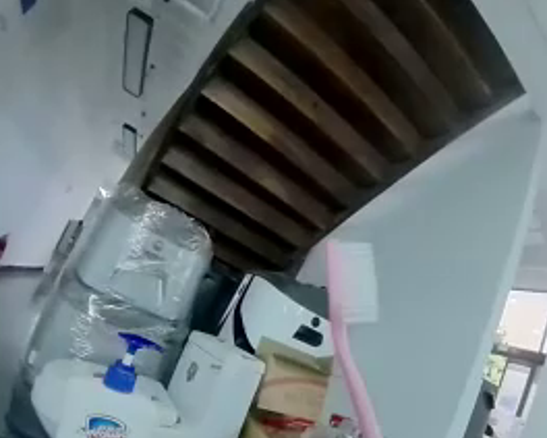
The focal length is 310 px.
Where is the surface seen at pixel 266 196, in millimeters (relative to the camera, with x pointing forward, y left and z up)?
(2354, 51, 161)

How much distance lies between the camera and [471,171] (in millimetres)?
1559

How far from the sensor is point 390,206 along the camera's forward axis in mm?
1981

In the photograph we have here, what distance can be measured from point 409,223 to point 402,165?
415 millimetres

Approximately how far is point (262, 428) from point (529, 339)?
5.74 meters

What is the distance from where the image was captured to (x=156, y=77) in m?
3.53

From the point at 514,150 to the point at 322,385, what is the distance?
5.083ft

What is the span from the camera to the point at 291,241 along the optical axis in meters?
2.44

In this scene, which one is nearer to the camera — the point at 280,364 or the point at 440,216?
the point at 280,364

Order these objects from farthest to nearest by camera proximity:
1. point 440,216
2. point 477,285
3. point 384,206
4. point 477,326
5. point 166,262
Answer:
point 384,206
point 440,216
point 166,262
point 477,285
point 477,326

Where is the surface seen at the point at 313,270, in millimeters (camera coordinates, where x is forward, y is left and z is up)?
(2420, -302, -393)

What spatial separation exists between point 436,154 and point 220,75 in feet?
4.52

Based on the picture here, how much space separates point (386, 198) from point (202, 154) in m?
1.26

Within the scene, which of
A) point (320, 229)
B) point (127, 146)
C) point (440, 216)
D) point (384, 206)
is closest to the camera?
point (440, 216)

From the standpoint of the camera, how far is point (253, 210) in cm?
234.5

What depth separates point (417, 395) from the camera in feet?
3.36

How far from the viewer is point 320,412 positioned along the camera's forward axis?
1105 mm

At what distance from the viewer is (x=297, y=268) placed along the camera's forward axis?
102.15 inches

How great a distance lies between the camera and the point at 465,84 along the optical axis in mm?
1534

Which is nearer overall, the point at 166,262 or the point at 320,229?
the point at 166,262

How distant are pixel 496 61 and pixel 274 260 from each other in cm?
203.7

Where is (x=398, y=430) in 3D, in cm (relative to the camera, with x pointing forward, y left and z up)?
(99.0, -46.8, -84.5)

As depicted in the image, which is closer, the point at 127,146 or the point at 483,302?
the point at 483,302
